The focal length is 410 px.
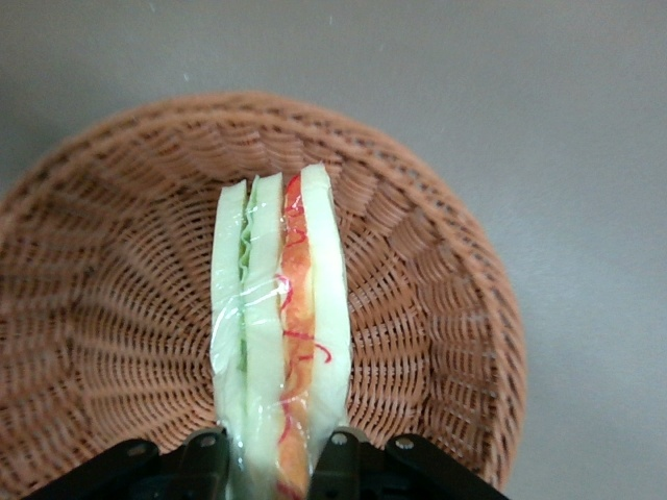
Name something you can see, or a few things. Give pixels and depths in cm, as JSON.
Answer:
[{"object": "sandwich", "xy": [279, 333], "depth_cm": 12.6}, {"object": "reddish-brown wicker basket", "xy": [438, 313], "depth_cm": 23.1}]

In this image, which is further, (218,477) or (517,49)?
(517,49)

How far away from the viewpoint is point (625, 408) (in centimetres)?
26.5

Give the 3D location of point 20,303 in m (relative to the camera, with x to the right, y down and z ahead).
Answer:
(-0.170, 0.026, 0.216)

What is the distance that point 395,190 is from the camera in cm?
19.6

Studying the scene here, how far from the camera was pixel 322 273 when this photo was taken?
132mm

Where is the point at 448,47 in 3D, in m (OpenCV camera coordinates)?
(0.067, -0.124, 0.240)

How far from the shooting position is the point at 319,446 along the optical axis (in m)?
0.118

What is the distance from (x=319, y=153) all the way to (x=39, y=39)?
0.187 meters

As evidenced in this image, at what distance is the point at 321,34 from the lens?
0.784ft

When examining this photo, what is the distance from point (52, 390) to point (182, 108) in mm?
184

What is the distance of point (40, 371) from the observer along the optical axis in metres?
0.232

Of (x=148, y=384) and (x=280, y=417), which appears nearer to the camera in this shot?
(x=280, y=417)

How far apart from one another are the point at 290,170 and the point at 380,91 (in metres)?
0.078

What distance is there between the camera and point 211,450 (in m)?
0.103

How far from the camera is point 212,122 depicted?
18.8cm

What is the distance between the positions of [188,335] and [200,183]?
90mm
